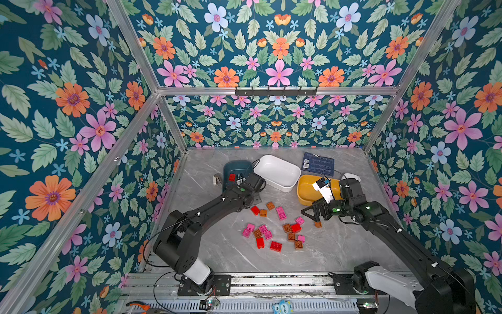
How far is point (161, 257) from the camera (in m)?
0.454
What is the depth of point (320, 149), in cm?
122.5
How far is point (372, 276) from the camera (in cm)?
61.6
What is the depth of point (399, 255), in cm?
48.8
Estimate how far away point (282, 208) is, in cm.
94.9
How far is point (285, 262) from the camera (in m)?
0.812
